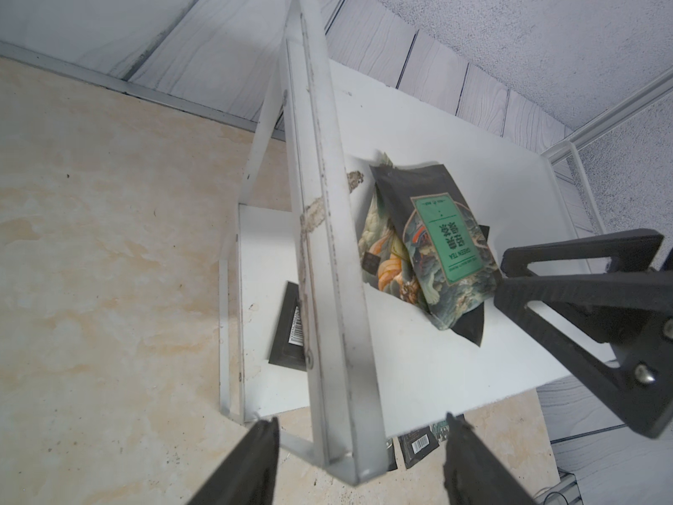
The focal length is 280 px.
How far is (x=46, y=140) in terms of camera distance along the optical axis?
0.392 meters

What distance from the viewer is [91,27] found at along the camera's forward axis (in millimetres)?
381

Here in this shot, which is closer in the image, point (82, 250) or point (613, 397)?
point (613, 397)

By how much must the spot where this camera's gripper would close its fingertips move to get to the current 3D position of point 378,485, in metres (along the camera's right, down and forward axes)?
(0.060, 0.282, 0.325)

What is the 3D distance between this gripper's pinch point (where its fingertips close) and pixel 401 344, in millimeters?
48

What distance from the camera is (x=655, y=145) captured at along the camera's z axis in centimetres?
56.3

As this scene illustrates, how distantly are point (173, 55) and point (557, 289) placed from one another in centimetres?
51.8

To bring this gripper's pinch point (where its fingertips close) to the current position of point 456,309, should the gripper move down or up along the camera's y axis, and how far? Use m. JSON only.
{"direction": "up", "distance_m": 0.027}

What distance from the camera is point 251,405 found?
0.804 feet

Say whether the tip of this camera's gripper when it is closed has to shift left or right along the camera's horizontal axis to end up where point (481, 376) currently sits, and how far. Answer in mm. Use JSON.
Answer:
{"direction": "right", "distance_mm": 73}

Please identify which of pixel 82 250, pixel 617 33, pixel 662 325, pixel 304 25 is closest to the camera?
pixel 662 325

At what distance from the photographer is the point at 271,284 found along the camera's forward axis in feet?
0.952

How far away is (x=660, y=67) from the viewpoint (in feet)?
1.724

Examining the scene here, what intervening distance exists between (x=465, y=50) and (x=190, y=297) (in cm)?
58.2

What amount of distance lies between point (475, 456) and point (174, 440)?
38.8 cm

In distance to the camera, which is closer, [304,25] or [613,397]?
[613,397]

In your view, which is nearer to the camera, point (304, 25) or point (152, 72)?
point (304, 25)

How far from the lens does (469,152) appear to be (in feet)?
0.685

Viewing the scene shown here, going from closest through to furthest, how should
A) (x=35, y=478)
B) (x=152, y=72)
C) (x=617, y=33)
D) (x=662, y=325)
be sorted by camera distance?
(x=662, y=325) < (x=35, y=478) < (x=152, y=72) < (x=617, y=33)

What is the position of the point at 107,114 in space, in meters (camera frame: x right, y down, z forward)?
(-0.326, -0.183, 0.436)

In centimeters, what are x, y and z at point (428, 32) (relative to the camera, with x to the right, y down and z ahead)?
(14.8, -32.7, 46.1)

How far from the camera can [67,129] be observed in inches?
16.01

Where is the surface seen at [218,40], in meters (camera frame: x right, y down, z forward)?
(-0.160, -0.270, 0.412)

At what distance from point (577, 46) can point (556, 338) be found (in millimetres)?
622

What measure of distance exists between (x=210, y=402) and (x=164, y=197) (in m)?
0.279

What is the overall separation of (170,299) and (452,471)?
40.1 centimetres

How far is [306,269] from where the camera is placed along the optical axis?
4.81 inches
